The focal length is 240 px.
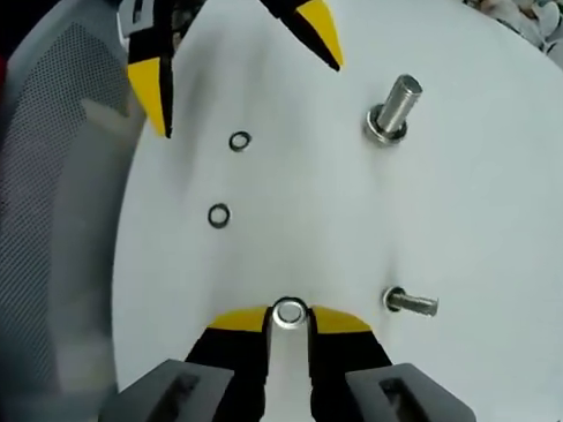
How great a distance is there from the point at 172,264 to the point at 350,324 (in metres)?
0.139

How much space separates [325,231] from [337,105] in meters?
0.111

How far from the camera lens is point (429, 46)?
21.8cm

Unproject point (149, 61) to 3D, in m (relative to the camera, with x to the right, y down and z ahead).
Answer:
(-0.073, -0.081, 0.102)

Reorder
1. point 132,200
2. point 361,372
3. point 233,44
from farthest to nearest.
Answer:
point 233,44, point 132,200, point 361,372

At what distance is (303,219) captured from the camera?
17.6cm

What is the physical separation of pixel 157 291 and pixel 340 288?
13.9 cm

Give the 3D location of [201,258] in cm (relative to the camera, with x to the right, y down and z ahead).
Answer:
(-5.9, 3.6, 17.3)

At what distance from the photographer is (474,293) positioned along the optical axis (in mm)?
153

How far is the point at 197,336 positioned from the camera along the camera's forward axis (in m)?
0.160

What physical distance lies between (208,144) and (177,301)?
13.0 cm

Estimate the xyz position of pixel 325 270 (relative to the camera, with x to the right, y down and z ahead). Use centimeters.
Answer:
(3.1, 4.2, 16.7)

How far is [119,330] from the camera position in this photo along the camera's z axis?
0.161 metres

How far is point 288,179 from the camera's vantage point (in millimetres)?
183

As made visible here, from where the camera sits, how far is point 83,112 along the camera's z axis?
177 millimetres

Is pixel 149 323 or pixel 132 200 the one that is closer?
pixel 149 323

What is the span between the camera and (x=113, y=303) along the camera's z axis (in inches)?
6.58

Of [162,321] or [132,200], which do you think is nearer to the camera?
[162,321]

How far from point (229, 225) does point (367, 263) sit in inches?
4.12

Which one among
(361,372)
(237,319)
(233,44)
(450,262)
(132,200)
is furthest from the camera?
(233,44)

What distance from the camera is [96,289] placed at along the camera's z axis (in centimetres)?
20.3

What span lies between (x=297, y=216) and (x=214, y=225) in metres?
0.062
